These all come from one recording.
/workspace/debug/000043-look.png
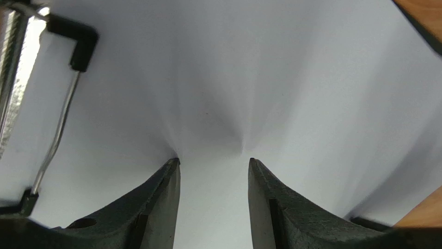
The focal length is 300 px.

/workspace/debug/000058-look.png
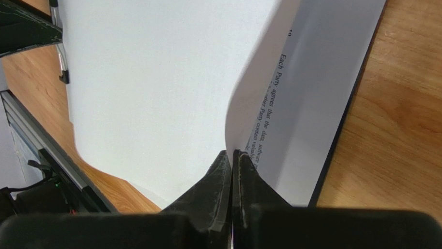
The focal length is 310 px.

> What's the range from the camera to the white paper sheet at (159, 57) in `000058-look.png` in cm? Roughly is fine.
22
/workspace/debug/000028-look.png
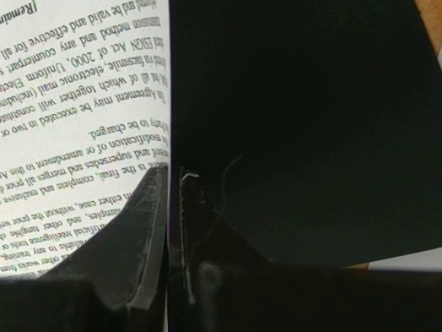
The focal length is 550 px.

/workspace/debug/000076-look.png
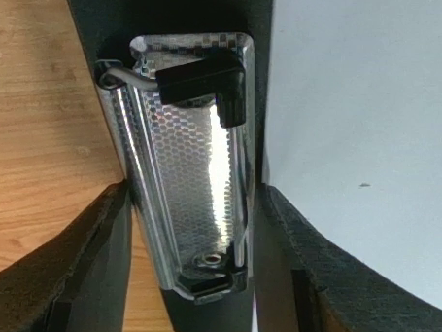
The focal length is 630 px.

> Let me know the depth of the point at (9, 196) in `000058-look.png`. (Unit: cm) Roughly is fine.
46
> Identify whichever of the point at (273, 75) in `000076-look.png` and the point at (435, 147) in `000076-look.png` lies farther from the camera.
point at (435, 147) in `000076-look.png`
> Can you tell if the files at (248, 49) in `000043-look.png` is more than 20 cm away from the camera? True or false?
false
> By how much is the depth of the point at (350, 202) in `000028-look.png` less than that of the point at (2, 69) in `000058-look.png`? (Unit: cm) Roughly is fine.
50
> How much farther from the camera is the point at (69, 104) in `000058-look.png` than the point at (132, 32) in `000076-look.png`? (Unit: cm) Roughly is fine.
27
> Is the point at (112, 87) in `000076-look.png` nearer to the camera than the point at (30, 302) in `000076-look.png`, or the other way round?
point at (30, 302) in `000076-look.png`
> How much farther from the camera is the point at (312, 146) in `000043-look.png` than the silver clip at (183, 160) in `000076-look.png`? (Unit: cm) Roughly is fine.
5
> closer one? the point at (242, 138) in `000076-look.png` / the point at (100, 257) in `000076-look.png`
point at (100, 257) in `000076-look.png`
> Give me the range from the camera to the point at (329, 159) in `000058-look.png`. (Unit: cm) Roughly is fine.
15
